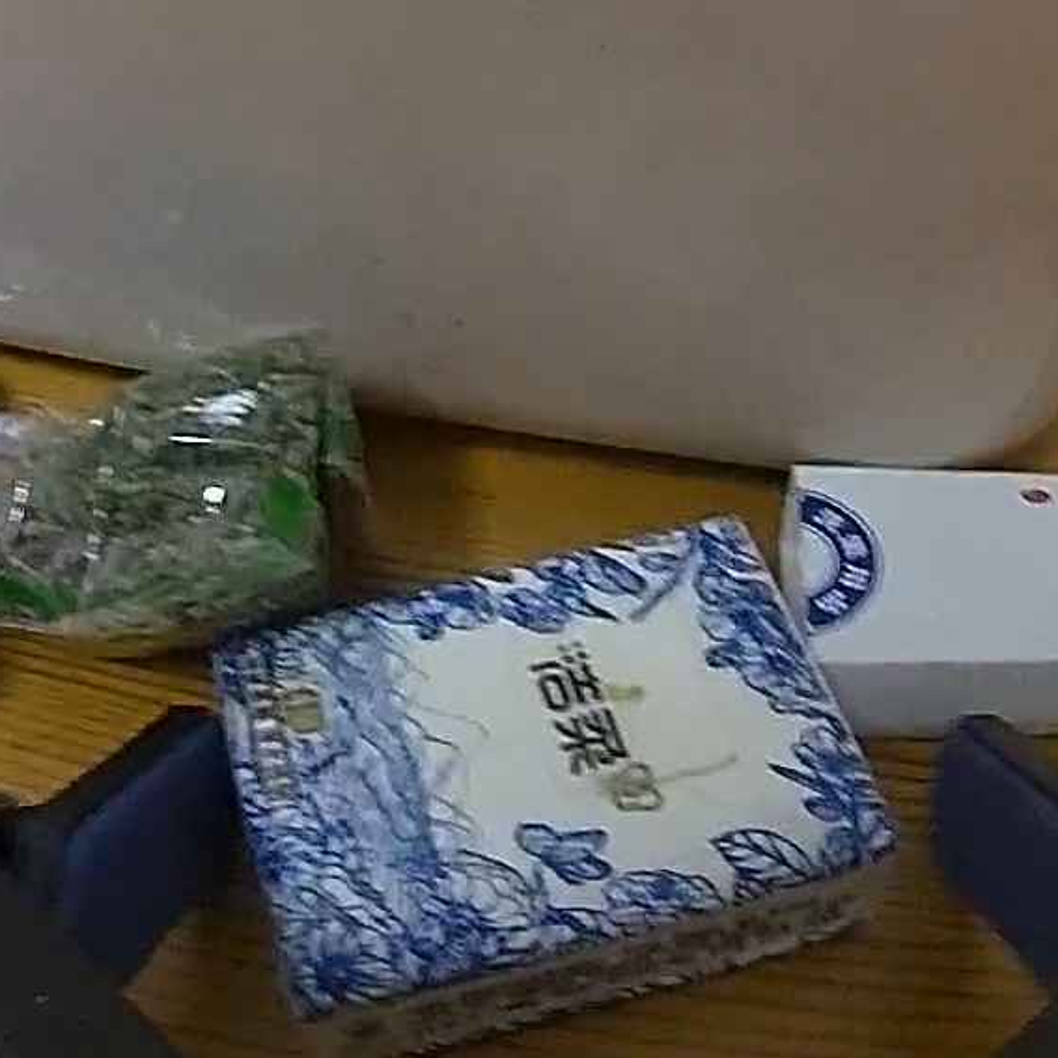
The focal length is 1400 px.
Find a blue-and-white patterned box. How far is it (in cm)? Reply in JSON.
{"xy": [547, 788], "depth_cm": 13.7}
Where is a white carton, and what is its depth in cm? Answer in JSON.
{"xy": [1025, 599], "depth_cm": 16.4}
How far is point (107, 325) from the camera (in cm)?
18.7
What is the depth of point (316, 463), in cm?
15.4
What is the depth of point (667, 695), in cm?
14.5
